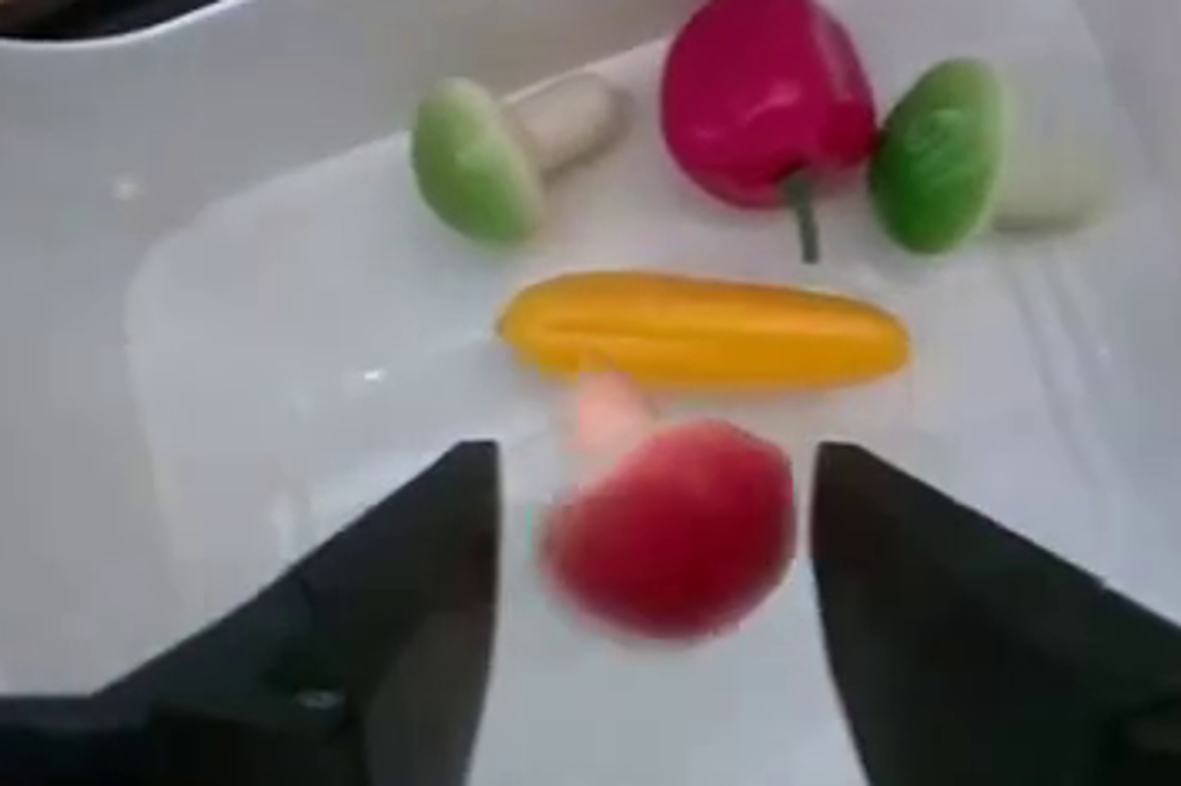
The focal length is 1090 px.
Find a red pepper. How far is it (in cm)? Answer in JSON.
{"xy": [767, 98], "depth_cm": 16.3}
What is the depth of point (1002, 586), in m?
0.075
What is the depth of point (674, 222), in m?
0.186
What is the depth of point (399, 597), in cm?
7.3
